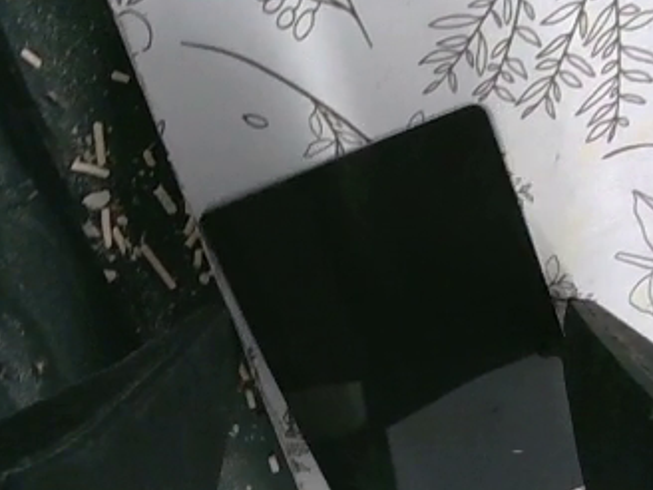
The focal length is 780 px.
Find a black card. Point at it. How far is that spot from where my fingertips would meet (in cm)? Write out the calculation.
Where the fingertips would meet: pixel (399, 321), depth ≈ 14.9 cm
Black card: pixel (381, 273), depth ≈ 14.2 cm
Ahead = object depth − fingertip depth = 14.2 − 14.9 = -0.7 cm
Right of the fingertips ≈ -0.3 cm
Down from the fingertips ≈ -0.9 cm
Straight-line distance = √(ahead² + right² + down²) = √((-0.7)² + (-0.3)² + (-0.9)²) = 1.2 cm
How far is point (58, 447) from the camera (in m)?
0.078
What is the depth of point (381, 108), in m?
0.134
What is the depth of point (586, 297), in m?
0.151
